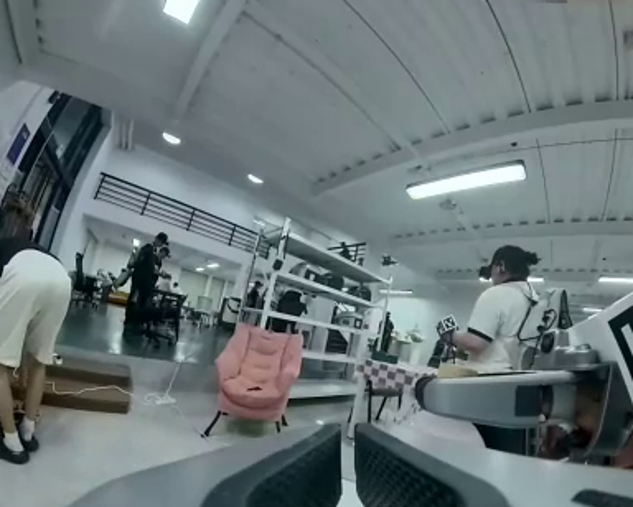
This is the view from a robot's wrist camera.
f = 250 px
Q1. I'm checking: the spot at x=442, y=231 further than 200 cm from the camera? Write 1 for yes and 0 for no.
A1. 1

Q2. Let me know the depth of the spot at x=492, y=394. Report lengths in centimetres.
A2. 11 cm

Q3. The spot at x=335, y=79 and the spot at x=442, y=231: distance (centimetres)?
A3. 287 cm

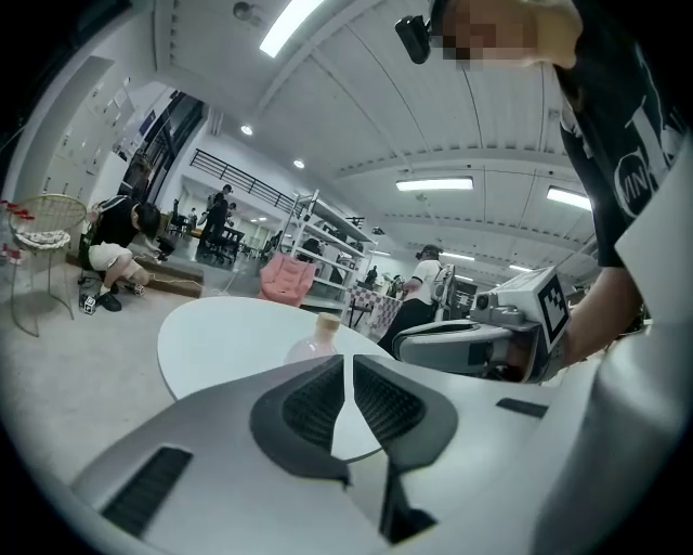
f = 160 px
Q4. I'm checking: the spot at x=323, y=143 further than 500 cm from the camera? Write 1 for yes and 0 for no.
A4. 0

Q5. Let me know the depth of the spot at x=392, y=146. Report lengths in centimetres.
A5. 191 cm

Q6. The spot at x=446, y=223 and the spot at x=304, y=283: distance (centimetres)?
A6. 337 cm

